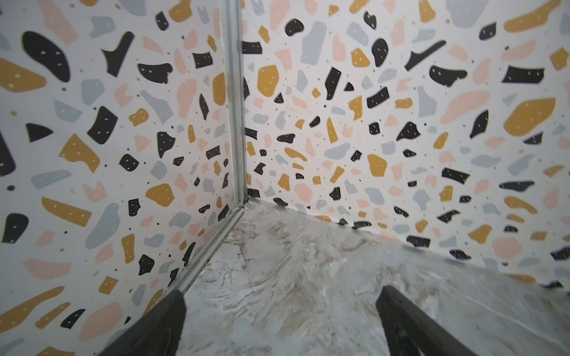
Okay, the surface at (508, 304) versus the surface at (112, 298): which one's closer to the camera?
surface at (112, 298)
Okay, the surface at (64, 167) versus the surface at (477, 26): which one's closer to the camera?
surface at (64, 167)
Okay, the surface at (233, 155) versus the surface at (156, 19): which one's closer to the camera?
surface at (156, 19)
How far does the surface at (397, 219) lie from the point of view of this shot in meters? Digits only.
0.532
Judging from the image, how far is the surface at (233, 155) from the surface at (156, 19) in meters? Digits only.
0.316
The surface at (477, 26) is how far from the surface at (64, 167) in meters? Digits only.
0.621
